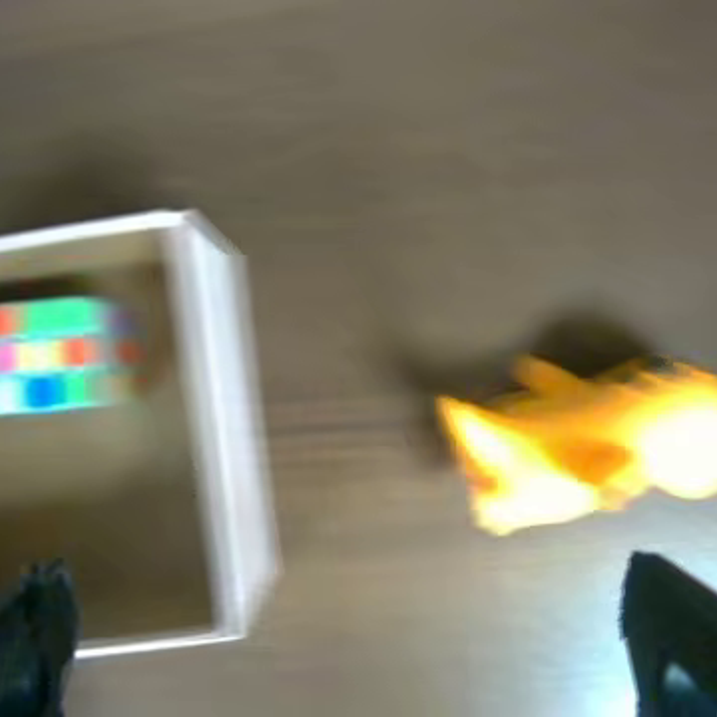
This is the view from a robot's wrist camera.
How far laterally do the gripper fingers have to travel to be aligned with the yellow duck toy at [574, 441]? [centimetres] 11.4 cm right
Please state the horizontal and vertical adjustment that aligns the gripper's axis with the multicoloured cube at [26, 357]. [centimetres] 15.8 cm left, then 6.6 cm down
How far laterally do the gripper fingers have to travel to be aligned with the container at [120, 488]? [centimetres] 12.7 cm left
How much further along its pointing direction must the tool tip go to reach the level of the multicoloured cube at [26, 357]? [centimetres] 22.7 cm
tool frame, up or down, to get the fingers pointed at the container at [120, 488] Down
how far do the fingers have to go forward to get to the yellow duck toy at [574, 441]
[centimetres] 19.3 cm
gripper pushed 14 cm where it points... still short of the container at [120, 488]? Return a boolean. True
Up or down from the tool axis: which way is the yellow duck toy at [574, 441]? Down
